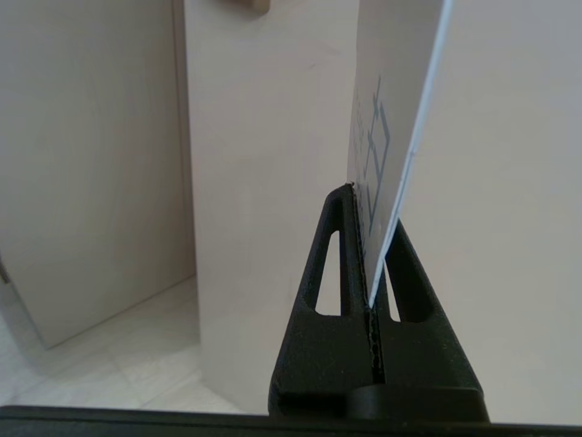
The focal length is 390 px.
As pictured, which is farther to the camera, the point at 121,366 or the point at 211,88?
the point at 121,366

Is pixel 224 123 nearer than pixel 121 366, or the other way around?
pixel 224 123

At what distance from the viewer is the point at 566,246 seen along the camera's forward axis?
294 millimetres

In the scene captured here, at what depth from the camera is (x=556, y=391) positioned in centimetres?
37.3

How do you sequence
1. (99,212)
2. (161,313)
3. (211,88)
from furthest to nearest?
(161,313), (99,212), (211,88)

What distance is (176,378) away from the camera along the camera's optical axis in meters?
0.942

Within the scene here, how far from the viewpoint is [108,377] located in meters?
0.943

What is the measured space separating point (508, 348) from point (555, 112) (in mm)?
246

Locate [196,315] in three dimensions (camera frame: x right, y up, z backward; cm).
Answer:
(-25.6, -26.3, -108.0)

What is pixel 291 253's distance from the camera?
0.508m

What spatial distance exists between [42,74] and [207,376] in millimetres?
661

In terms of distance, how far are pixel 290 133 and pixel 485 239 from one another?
21.6cm

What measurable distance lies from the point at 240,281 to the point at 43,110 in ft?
1.482

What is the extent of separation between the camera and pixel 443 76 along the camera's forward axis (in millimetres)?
284

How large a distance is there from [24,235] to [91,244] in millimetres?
133

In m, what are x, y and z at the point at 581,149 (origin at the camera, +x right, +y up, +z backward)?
(0.199, 0.048, -0.253)

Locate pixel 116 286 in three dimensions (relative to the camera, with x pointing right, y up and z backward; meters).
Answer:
(-0.439, -0.170, -1.015)

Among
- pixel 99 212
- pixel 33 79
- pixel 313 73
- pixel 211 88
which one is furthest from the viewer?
pixel 99 212

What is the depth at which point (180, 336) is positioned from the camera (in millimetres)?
1028

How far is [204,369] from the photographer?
873 mm

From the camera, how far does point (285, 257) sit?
0.520m

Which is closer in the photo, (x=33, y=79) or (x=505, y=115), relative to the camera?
(x=505, y=115)

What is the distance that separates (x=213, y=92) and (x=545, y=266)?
1.216ft
